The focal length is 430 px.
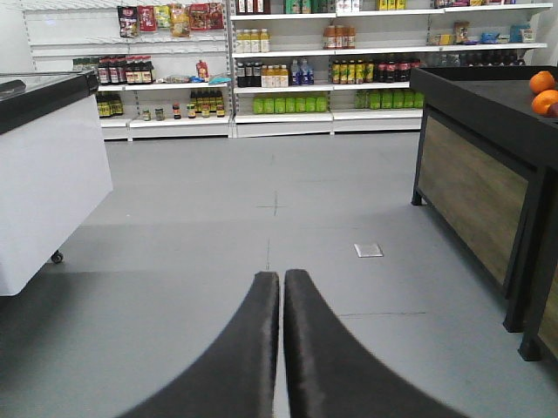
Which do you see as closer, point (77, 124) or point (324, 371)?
point (324, 371)

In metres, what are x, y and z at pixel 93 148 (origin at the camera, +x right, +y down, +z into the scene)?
(-0.728, -0.188, 1.720)

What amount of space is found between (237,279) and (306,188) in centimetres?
106.1

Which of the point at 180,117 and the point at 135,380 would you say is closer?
the point at 135,380

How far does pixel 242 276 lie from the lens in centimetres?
180.8

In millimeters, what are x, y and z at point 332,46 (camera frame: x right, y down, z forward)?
(479, -1293, 3739)

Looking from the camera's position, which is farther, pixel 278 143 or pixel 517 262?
pixel 278 143

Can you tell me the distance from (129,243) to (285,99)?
226.5cm

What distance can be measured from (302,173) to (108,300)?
1.616 metres

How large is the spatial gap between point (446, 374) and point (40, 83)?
5.260 ft

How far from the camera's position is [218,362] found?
74mm

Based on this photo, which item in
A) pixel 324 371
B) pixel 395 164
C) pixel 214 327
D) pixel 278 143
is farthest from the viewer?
pixel 278 143

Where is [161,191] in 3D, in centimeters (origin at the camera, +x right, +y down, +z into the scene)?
(-73.4, -2.8, 274.1)

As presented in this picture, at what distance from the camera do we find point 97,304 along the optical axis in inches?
65.67

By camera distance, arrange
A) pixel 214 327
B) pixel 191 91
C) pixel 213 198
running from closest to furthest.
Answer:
pixel 214 327 → pixel 213 198 → pixel 191 91

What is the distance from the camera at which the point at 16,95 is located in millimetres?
1263

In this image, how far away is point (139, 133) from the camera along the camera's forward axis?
12.654 ft

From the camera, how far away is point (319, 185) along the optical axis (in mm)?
2748

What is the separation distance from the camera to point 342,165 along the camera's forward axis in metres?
3.102

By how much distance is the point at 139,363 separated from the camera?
137.4cm

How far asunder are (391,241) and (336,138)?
1.853 meters

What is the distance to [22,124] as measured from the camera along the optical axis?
48.61 inches

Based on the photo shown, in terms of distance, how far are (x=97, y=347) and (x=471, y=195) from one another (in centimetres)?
148.1
